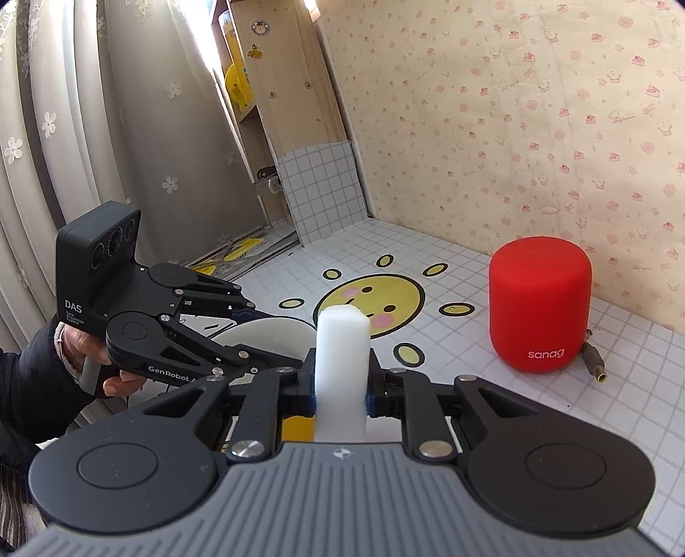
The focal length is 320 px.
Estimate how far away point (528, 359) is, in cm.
18.8
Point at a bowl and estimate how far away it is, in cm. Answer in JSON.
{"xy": [266, 339], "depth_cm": 24.0}
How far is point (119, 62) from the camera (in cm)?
40.3
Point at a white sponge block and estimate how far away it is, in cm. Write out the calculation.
Location: (343, 364)
Opposite edges: (315, 372), (368, 375)
Span in the image = sqrt((368 - 315)^2 + (375 - 372)^2) = 53 px
Actual span: about 1.7 cm
Distance from the camera = focal length * actual span / span in the image = 320 * 1.7 / 53 = 10.3 cm
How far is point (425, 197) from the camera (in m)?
0.42
